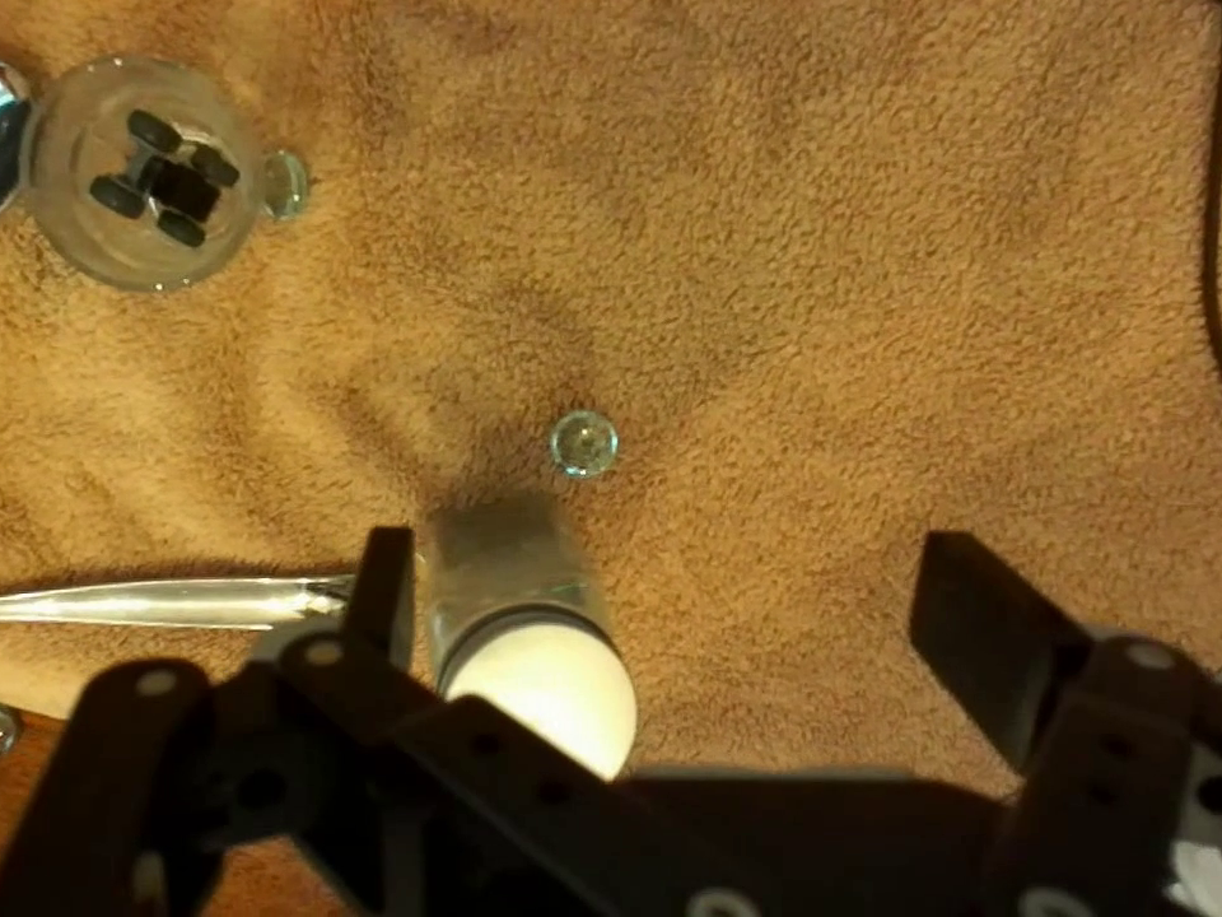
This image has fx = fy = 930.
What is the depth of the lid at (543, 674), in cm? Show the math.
Actual size ~ 4.0 cm
Opposite edges: (469, 636), (635, 723)
Size in pixels = sqrt((635 - 469)**2 + (723 - 636)**2) = 187 px
Distance from the camera = focal length * actual size / size in pixels = 930 * 4.0 / 187 = 19.9 cm
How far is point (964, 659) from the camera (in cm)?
14.3
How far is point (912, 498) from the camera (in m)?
0.299
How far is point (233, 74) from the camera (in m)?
0.259
